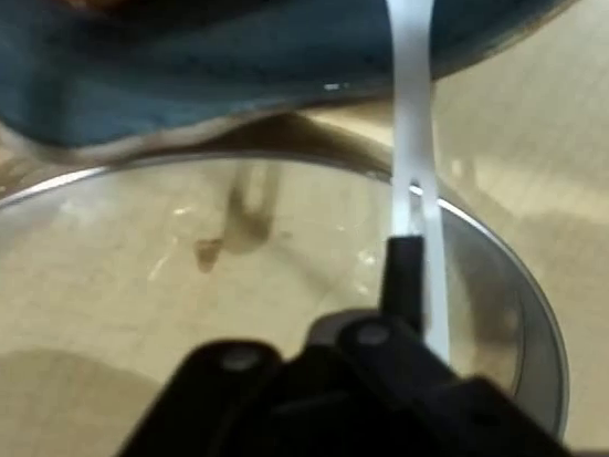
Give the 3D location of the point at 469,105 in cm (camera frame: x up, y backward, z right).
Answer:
(3.5, -22.3, 4.6)

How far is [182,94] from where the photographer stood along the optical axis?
0.171m

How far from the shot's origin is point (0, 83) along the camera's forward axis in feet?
0.520

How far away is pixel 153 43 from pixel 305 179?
68 mm

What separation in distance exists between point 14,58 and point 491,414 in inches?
4.45

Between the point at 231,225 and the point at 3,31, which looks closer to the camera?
the point at 3,31

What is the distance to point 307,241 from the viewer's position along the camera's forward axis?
0.787ft

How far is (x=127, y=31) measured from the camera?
6.77 inches

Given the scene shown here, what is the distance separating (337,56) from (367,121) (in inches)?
1.75

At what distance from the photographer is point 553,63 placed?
219mm

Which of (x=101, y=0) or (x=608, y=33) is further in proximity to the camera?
(x=608, y=33)

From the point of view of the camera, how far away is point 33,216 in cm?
22.5

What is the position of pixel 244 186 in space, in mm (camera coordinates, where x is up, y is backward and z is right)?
(12, -228, -16)

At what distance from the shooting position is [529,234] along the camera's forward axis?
24.9 centimetres

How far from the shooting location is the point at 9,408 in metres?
0.258

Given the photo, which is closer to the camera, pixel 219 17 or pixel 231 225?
pixel 219 17
